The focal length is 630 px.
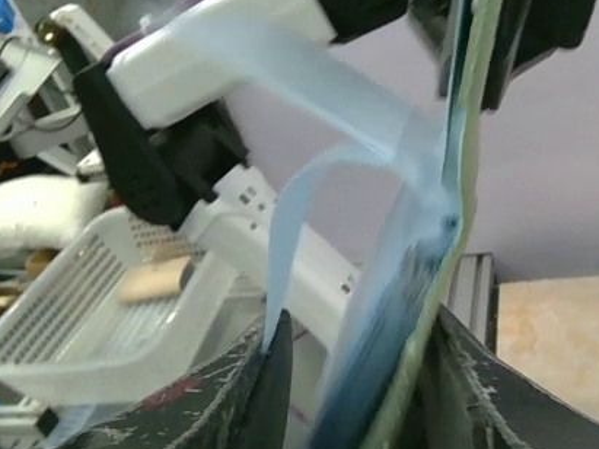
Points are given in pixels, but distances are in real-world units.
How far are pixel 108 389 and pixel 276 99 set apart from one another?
1.266 ft

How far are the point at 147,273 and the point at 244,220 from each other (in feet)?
1.745

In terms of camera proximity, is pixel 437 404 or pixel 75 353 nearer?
pixel 437 404

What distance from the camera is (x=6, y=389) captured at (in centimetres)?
88.2

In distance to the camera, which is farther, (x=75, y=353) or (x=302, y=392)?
(x=75, y=353)

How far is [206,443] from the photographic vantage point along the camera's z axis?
0.073 meters

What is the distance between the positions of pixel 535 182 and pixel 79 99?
1.682ft

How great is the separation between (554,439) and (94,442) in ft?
0.172

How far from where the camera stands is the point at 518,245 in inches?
30.74

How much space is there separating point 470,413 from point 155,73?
1.253 feet

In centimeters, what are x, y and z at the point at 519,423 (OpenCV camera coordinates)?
(2.8, 2.5, 7.7)

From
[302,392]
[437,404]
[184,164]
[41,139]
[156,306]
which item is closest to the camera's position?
[437,404]

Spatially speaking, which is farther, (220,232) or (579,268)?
(579,268)

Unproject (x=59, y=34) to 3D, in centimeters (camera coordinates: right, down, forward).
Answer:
(-47.2, -37.7, 131.0)

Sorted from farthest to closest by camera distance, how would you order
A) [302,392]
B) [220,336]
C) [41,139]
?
[220,336], [41,139], [302,392]

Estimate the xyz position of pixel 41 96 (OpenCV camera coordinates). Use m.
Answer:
(-0.271, -0.135, 0.704)

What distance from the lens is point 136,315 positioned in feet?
3.055

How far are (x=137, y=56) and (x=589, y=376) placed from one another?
50.0cm

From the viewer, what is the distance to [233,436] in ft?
0.263

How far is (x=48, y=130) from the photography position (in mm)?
744

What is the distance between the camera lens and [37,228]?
8.006 feet

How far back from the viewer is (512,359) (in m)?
0.647

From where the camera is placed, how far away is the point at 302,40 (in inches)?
13.84
